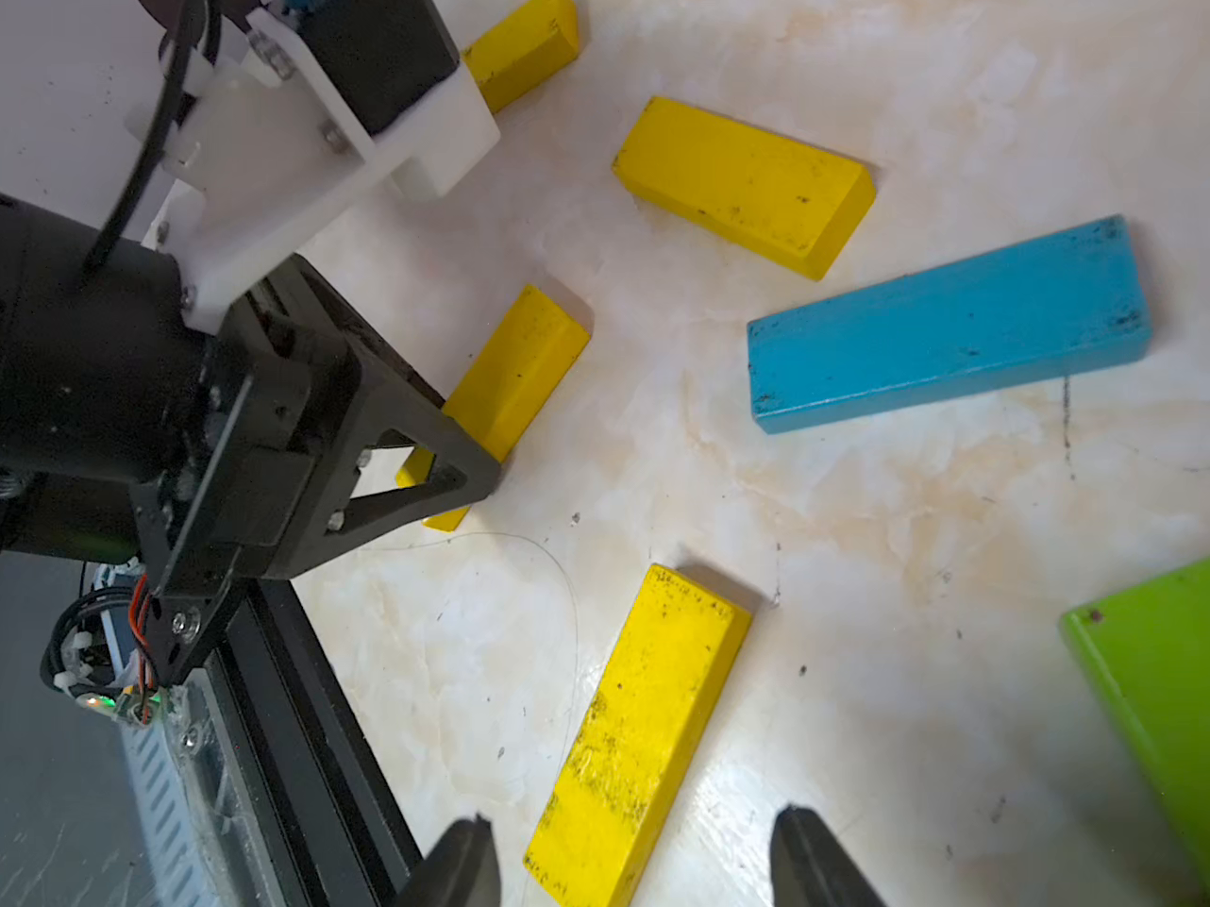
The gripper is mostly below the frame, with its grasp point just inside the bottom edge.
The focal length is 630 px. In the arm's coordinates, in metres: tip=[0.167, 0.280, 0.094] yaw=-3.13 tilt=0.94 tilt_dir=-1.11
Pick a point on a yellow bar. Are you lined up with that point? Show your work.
Yellow bar: pixel (526, 50)
Spot straight below the gripper: (801, 807)
Offset right in the image ~ -0.088 m
Offset up in the image ~ 0.277 m
Image right, in the arm's axes = (cos(yaw), sin(yaw)) = (cos(-3.13), sin(-3.13)) = (-1.000, -0.012)
Image up, in the arm's axes = (-sin(yaw), cos(yaw)) = (0.012, -1.000)
Move = offset right * image right + offset up * image up = -0.088 * (-1.000, -0.012) + 0.277 * (0.012, -1.000) = (0.091, -0.276) m
Target = tip + move = (0.167, 0.280) + (0.091, -0.276) = (0.258, 0.004) m
Distance to move = sqrt(0.091**2 + (-0.276)**2) = 0.291 m
Lined up (within 0.02 m)? 0.291 >= 0.02, so no
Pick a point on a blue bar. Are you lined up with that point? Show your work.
Blue bar: pixel (1029, 313)
Spot straight below the gripper: (801, 807)
Offset right in the image ~ 0.070 m
Offset up in the image ~ 0.104 m
Image right, in the arm's axes = (cos(yaw), sin(yaw)) = (cos(-3.13), sin(-3.13)) = (-1.000, -0.012)
Image up, in the arm's axes = (-sin(yaw), cos(yaw)) = (0.012, -1.000)
Move = offset right * image right + offset up * image up = 0.070 * (-1.000, -0.012) + 0.104 * (0.012, -1.000) = (-0.069, -0.105) m
Target = tip + move = (0.167, 0.280) + (-0.069, -0.105) = (0.098, 0.175) m
Distance to move = sqrt((-0.069)**2 + (-0.105)**2) = 0.126 m
Lined up (within 0.02 m)? 0.126 >= 0.02, so no
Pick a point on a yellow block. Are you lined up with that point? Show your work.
Yellow block: pixel (683, 628)
Spot straight below the gripper: (801, 807)
Offset right in the image ~ -0.025 m
Offset up in the image ~ 0.042 m
Image right, in the arm's axes = (cos(yaw), sin(yaw)) = (cos(-3.13), sin(-3.13)) = (-1.000, -0.012)
Image up, in the arm's axes = (-sin(yaw), cos(yaw)) = (0.012, -1.000)
Move = offset right * image right + offset up * image up = -0.025 * (-1.000, -0.012) + 0.042 * (0.012, -1.000) = (0.026, -0.042) m
Target = tip + move = (0.167, 0.280) + (0.026, -0.042) = (0.193, 0.238) m
Distance to move = sqrt(0.026**2 + (-0.042)**2) = 0.049 m
Lined up (within 0.02 m)? 0.049 >= 0.02, so no
